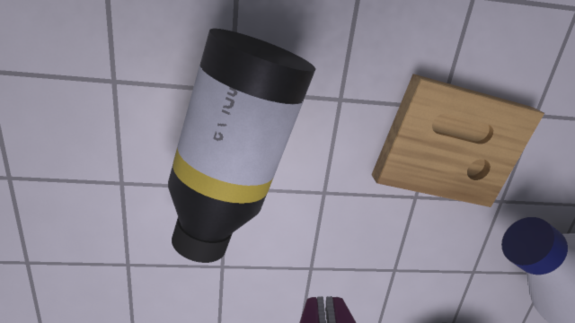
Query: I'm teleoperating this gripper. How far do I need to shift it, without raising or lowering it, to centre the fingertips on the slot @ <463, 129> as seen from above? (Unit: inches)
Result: 3.8 in.
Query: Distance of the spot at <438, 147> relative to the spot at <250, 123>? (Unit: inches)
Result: 4.5 in.
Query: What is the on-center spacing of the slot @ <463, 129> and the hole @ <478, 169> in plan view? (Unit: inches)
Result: 1.2 in.
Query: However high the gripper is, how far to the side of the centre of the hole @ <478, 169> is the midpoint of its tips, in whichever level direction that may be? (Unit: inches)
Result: 4.5 in.
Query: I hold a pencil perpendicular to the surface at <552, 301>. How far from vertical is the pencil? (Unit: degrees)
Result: 62 deg.
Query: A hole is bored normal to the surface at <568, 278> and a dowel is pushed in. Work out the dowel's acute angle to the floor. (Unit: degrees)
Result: 61 deg.
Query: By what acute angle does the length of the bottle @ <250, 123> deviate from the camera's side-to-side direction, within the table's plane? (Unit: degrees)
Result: 70 deg.
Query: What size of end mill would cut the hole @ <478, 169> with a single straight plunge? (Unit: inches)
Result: 0.5 in.
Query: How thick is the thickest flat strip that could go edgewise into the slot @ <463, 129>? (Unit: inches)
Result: 0.5 in.
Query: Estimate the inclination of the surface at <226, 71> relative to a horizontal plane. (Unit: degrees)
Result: 32 deg.
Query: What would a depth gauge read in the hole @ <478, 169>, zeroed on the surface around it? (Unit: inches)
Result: 0.2 in.
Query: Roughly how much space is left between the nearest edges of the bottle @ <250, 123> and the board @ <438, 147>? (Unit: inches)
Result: 2.3 in.
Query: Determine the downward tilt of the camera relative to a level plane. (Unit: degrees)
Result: 63 deg.
